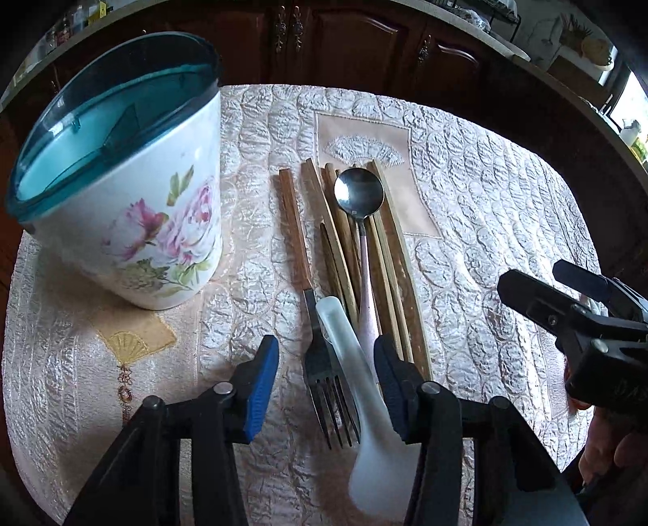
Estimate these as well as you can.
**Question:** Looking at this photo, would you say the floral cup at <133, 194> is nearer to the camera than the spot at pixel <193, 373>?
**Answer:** yep

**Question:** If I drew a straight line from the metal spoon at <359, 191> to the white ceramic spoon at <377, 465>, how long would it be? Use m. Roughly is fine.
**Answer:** 0.18

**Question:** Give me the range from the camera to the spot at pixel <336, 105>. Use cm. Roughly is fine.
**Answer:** 21

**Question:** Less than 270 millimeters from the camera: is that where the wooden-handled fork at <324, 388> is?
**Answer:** yep

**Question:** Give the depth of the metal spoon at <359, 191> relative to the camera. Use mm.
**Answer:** 185

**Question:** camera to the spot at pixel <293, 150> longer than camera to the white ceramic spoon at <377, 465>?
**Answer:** yep

